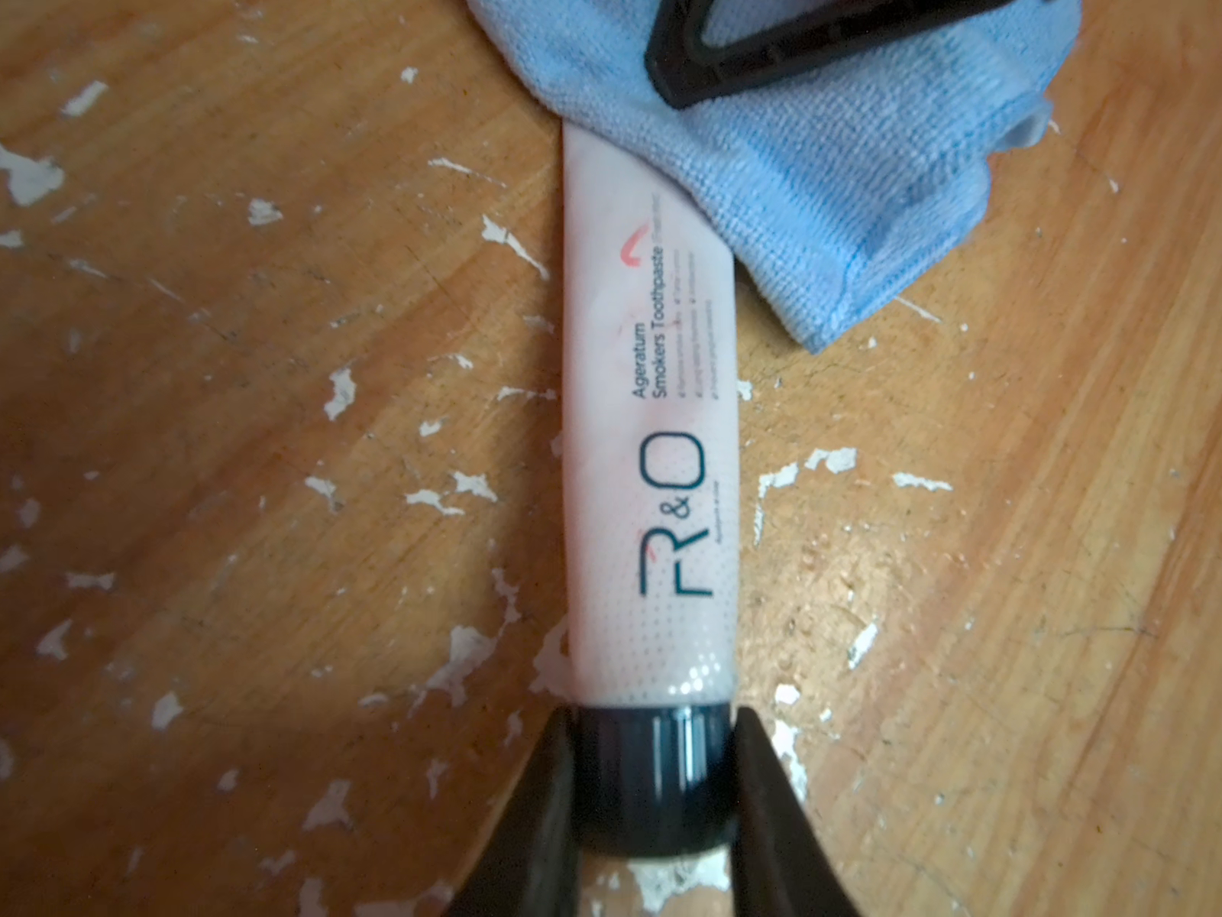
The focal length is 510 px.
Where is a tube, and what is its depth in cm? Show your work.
Pixel: (652, 460)
Edge pixels: (648, 165), (654, 855)
Size in pixels = sqrt((654 - 648)**2 + (855 - 165)**2) = 690 px
Real size ~ 12.9 cm
Distance = focal length * real size / size in pixels = 510 * 12.9 / 690 = 9.5 cm
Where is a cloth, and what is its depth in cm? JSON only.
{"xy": [835, 173], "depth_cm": 12.2}
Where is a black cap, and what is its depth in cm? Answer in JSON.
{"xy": [652, 756], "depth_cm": 8.0}
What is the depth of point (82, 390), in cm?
10.3
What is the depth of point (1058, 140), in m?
0.190
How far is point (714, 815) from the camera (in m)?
0.069
